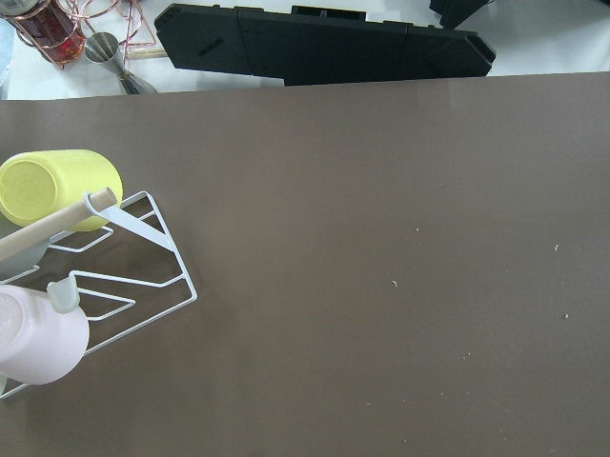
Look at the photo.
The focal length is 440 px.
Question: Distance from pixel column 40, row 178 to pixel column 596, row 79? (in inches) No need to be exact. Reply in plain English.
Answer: Estimated: 23 inches.

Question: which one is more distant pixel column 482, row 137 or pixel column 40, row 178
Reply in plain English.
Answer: pixel column 482, row 137

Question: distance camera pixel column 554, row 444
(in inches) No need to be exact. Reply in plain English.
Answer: 17 inches or so.

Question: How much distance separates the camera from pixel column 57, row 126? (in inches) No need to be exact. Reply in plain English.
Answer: That's 20 inches.

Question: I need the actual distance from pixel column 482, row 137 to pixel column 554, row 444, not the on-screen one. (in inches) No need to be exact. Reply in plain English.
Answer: I'd say 13 inches.

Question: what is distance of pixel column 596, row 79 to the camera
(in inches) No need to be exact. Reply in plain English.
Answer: 20 inches.

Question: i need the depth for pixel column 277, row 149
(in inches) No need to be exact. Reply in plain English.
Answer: Maybe 20 inches.

